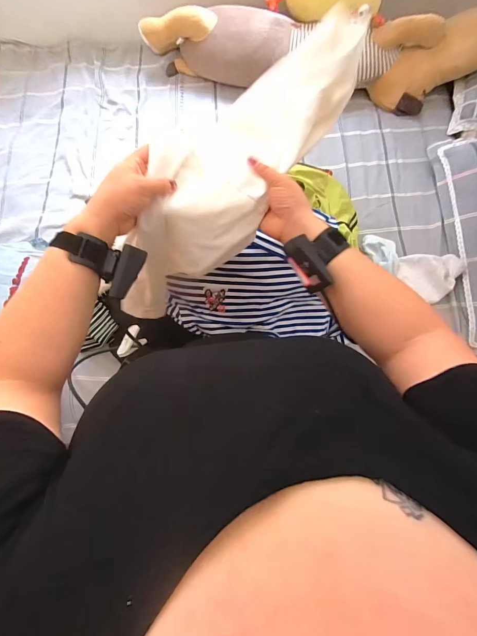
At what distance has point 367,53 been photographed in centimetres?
96.6

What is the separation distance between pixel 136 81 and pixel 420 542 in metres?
1.461

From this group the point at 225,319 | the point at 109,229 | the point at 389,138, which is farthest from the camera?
the point at 389,138

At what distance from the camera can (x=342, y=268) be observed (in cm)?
35.3

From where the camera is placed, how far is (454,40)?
3.233ft

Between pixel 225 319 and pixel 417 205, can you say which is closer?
pixel 225 319

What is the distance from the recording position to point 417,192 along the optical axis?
3.406 ft

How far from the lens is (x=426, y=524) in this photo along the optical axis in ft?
0.531

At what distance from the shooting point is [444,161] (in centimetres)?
99.8

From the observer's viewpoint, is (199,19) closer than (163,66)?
Yes

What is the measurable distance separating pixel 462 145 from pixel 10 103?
1602mm

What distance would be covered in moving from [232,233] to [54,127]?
3.487 ft

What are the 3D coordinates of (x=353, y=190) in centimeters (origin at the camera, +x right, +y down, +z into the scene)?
(40.9, -46.3, 105.4)

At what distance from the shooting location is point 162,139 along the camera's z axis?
3.384 ft

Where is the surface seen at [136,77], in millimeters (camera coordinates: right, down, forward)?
(-399, -941, 1068)

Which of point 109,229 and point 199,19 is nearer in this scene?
point 109,229

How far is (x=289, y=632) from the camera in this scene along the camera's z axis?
0.469 ft

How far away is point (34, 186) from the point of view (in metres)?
0.940

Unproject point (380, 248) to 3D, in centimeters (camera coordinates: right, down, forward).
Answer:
(44.1, -22.2, 93.1)

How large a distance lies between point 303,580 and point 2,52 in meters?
1.809

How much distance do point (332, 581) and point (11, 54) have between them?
1.798 metres

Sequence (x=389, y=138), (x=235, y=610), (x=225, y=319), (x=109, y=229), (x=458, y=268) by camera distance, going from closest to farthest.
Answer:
(x=235, y=610) < (x=109, y=229) < (x=225, y=319) < (x=458, y=268) < (x=389, y=138)

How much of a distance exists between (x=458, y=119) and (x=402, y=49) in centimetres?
31.8
